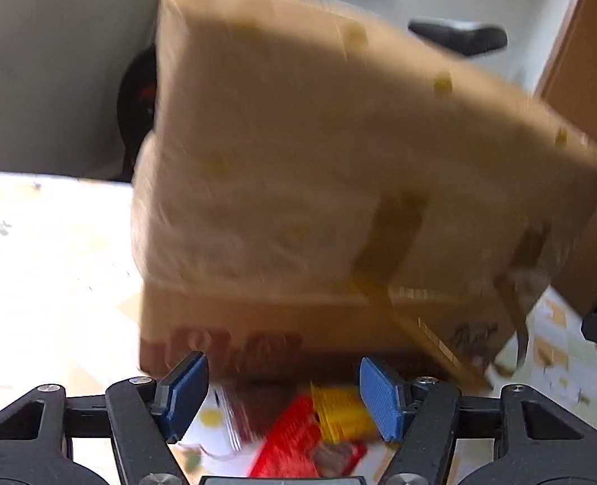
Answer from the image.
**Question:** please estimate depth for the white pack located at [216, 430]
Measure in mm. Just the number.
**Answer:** 249

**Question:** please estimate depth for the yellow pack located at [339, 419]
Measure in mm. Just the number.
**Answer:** 265

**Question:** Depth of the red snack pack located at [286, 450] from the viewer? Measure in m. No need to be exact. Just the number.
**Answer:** 0.25

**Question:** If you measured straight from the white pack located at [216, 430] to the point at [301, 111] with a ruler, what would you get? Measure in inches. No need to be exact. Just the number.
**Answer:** 8

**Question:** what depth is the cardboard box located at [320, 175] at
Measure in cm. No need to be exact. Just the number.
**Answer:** 17

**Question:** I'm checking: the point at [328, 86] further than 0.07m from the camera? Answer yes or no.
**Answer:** yes

